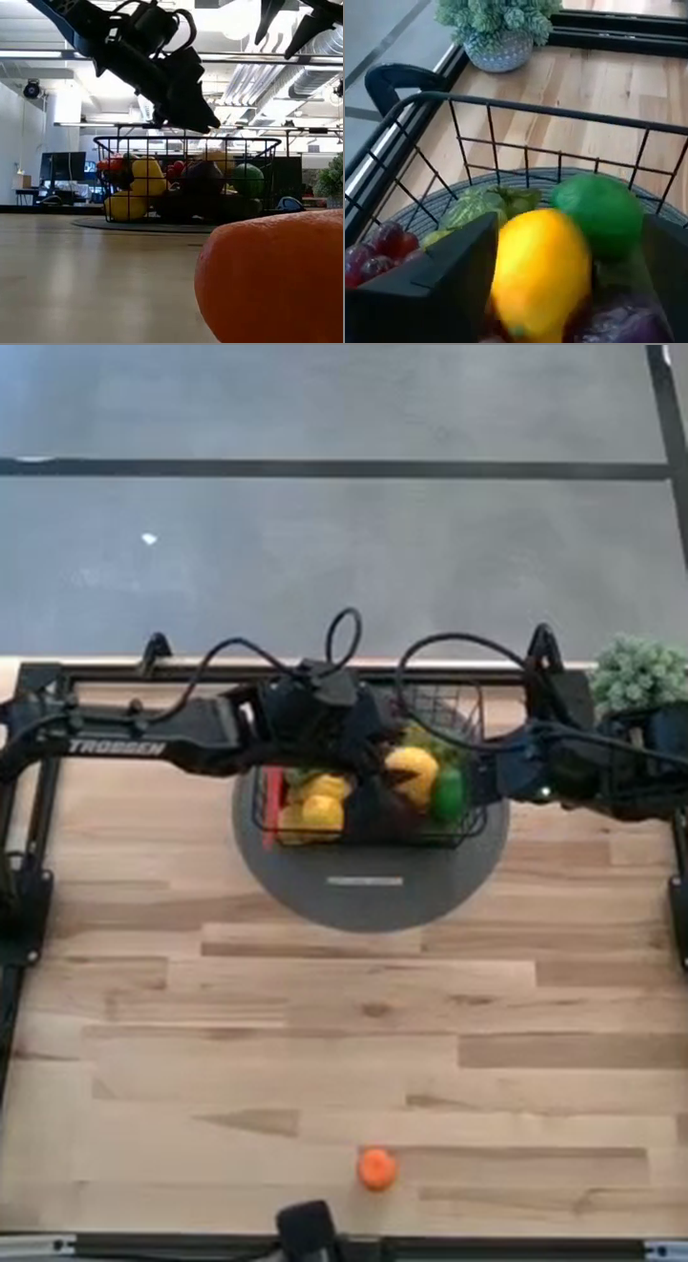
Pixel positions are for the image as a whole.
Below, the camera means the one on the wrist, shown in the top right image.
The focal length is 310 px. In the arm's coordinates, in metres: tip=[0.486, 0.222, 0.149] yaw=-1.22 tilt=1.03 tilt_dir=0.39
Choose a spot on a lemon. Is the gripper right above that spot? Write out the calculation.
Lemon: pixel (539, 272)
Going straight down, the gripper lands at: (576, 279)
Error right in the picture ≈ -0.017 m
Error up in the picture ≈ 0.002 m
Picture right, in the arm's axes = (cos(yaw), sin(yaw)) = (cos(-1.22), sin(-1.22)) = (0.344, -0.939)
Picture up, in the arm's axes = (-sin(yaw), cos(yaw)) = (0.939, 0.344)
Move = error right × picture right + error up × picture up = -0.017 × (0.344, -0.939) + 0.002 × (0.939, 0.344) = (-0.004, 0.017) m
Goal = tip + move = (0.486, 0.222) + (-0.004, 0.017) = (0.482, 0.239) m
Length of the move = √((-0.004)² + 0.017²) = 0.017 m
Lined up (within 0.02 m)? 0.017 < 0.02, so yes
